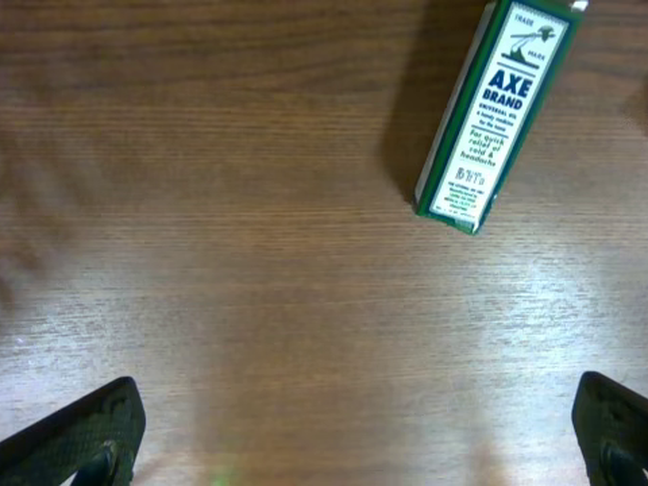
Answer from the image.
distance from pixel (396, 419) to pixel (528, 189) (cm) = 17
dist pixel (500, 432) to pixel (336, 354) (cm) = 13
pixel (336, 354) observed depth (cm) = 25
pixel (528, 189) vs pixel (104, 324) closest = pixel (528, 189)
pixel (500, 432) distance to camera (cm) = 29
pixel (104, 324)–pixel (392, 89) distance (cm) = 19
